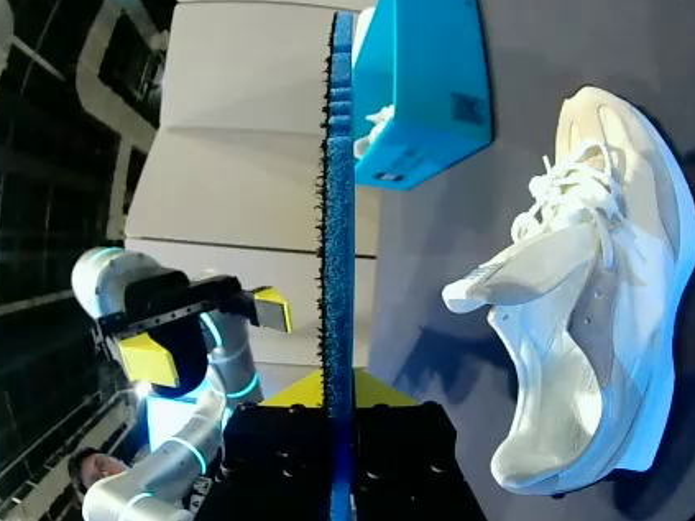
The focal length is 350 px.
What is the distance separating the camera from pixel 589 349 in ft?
0.44

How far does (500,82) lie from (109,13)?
5.28 metres

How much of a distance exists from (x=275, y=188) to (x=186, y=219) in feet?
1.62

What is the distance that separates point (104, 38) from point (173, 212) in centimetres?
394.6

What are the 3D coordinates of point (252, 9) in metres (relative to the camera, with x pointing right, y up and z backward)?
(-0.553, 1.458, -1.570)

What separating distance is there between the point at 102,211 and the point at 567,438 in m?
5.74

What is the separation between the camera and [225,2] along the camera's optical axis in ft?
5.01

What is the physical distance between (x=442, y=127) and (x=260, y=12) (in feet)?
6.06

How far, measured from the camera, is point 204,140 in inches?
70.24

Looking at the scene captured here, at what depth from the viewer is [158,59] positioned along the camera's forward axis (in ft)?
13.79

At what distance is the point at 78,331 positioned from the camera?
401.8 centimetres

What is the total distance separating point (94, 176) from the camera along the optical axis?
394.0 centimetres

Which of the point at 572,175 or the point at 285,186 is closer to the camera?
the point at 572,175

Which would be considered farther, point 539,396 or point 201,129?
point 201,129

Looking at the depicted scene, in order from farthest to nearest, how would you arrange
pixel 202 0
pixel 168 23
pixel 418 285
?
pixel 168 23 > pixel 202 0 > pixel 418 285

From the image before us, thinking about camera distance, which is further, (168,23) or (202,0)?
(168,23)

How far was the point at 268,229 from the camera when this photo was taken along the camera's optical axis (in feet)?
5.54

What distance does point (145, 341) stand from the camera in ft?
0.56

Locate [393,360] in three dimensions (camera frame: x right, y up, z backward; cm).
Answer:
(10.6, -23.0, -76.7)

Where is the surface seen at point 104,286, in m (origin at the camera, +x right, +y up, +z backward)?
(-0.239, -0.029, -0.280)

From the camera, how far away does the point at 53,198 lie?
3.21 meters

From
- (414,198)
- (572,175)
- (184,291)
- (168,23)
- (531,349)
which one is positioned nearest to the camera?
(572,175)

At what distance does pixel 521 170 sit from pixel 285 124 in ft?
5.74
